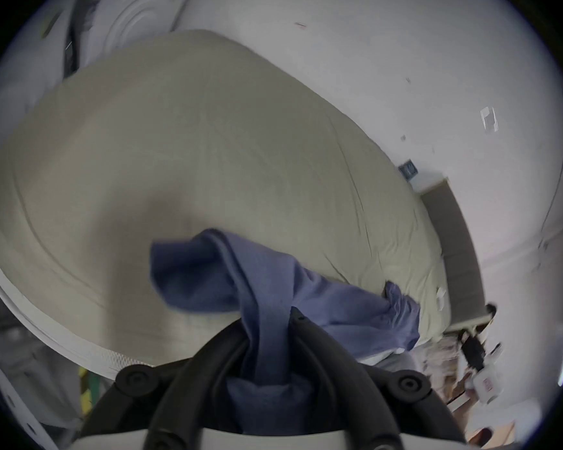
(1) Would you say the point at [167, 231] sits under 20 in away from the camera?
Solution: yes
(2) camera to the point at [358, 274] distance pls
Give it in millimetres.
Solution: 353 mm
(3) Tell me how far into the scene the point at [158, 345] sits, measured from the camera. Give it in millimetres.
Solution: 134 mm
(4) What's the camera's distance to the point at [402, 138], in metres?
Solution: 1.021 m
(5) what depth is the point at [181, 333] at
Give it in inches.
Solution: 6.0 in
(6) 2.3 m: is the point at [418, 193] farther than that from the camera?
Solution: no
